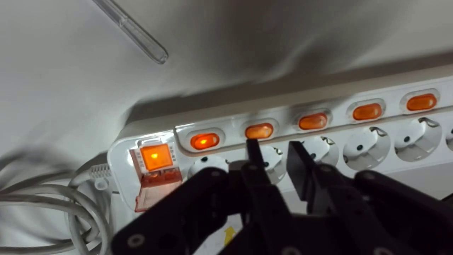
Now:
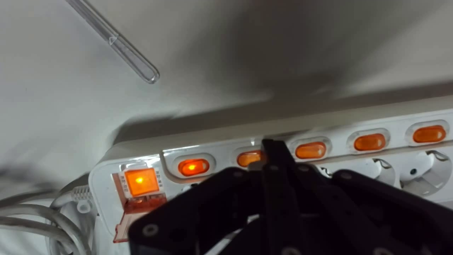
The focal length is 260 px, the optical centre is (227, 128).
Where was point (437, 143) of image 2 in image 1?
[428, 111]
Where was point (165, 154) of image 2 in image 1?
[178, 130]
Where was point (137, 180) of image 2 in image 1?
[152, 155]
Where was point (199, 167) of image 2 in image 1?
[209, 141]
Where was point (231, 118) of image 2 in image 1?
[236, 96]
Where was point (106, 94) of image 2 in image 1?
[117, 76]
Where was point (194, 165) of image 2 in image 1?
[205, 140]
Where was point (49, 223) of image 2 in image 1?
[68, 200]
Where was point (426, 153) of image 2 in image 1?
[419, 121]
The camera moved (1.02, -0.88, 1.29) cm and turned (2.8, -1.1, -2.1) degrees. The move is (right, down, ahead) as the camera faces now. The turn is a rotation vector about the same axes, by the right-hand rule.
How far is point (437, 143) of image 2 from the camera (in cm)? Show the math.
In image 1: (428, 111)
Lens distortion: small
Corrected for the turn = (428, 111) rotated by (-2.8, 1.1, 2.1) degrees = (436, 131)
Shift in y = 131 - 143 = -12 px
Pixels from centre = 131 - 128 = 3 px
Depth = (focal length × move down - pixels from centre × move ahead) / shift = (260 × (-0.88) - 3 × 1.29) / (-12) = (-228.8 - 3.87) / (-12) = -232.67 / (-12) = 19.4 cm
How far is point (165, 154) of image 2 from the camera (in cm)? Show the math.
In image 1: (178, 130)
Lens distortion: small
Corrected for the turn = (178, 130) rotated by (-2.8, 1.1, 2.1) degrees = (183, 141)
Shift in x = 183 - 165 = 18 px
Pixels from centre = 183 - 227 = -44 px
Depth = (focal length × move right - pixels from centre × move ahead) / shift = (260 × 1.02 - (-44) × 1.29) / 18 = (265.2 - (-56.76)) / 18 = 321.96 / 18 = 17.9 cm
